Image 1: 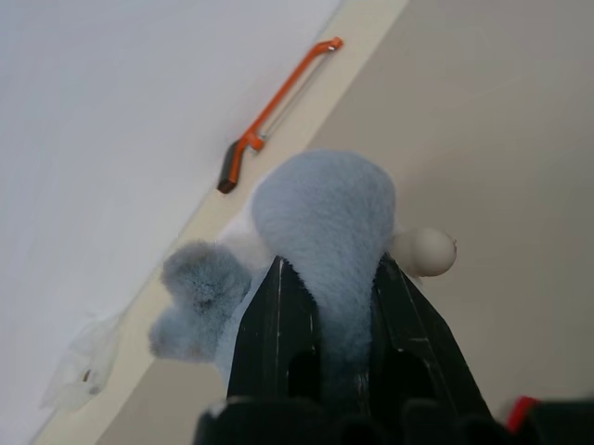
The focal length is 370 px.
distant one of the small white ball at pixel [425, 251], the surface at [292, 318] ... the small white ball at pixel [425, 251]
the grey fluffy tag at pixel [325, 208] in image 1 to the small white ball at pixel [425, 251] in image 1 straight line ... 1.2 inches
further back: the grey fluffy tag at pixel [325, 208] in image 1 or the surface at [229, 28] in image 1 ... the surface at [229, 28] in image 1
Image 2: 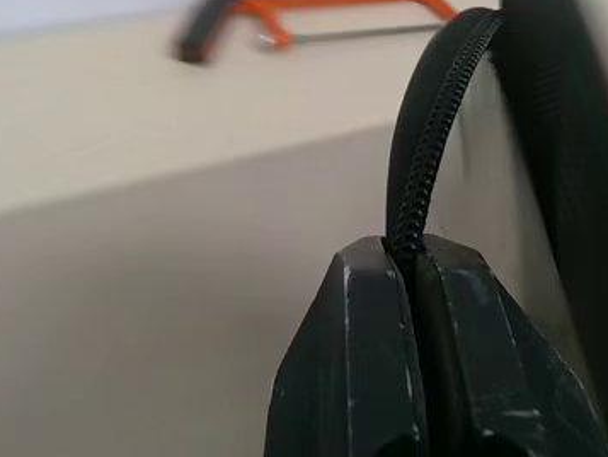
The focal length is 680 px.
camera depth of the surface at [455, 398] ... 2.5 inches
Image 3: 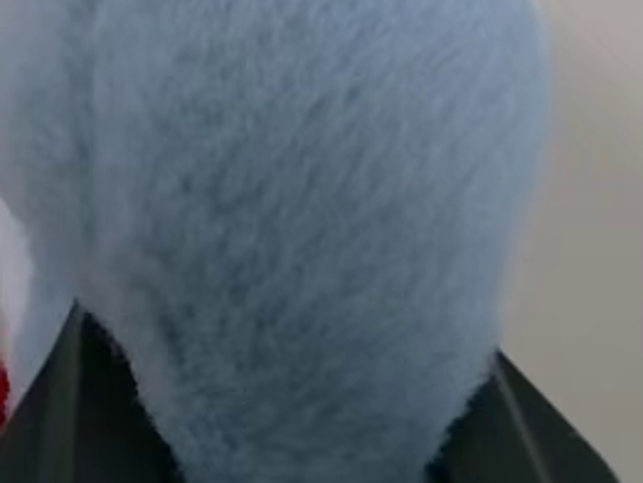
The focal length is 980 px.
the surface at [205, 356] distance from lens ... 2.4 inches
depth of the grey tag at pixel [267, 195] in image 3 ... 2.4 inches
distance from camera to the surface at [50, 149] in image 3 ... 2.6 inches
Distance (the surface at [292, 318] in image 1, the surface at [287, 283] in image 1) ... 0.4 inches
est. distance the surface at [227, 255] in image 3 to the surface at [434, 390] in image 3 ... 0.6 inches
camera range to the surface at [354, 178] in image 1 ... 3.4 inches
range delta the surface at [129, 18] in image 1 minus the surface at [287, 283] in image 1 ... 14.9 inches
